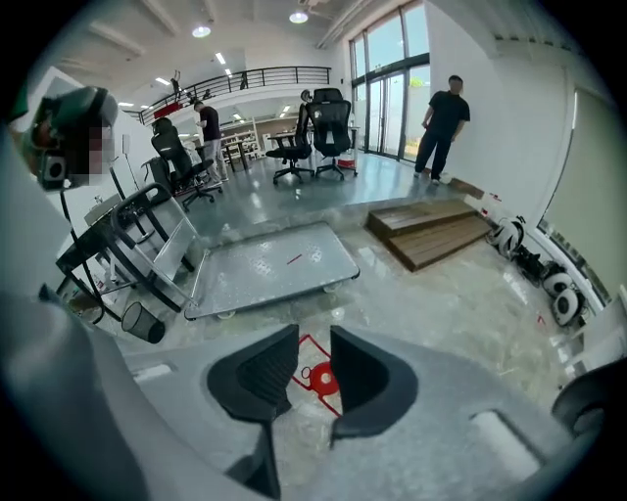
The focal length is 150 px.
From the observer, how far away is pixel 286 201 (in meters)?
1.434

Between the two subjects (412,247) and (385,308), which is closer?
(385,308)

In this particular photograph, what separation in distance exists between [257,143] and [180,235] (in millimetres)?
6325

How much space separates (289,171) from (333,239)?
1465 millimetres

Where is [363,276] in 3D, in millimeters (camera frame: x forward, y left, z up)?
(1047, -363, -155)

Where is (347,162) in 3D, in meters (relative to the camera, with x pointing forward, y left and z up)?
(2.381, -0.595, 1.658)

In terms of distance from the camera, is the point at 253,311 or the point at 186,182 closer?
the point at 253,311

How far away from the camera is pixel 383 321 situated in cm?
79.2

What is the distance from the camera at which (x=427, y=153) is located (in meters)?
1.818

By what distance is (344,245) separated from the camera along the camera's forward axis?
4.304 feet

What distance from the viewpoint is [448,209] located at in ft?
4.554

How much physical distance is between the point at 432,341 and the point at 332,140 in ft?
7.044

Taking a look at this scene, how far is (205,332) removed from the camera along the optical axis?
2.567 ft

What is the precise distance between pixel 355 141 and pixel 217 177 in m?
2.555

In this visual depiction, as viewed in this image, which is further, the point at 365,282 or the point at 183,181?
the point at 183,181

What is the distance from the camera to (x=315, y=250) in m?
1.008

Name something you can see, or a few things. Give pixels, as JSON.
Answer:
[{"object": "water jug", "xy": [322, 377]}]

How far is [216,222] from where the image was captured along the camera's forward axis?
1244 millimetres
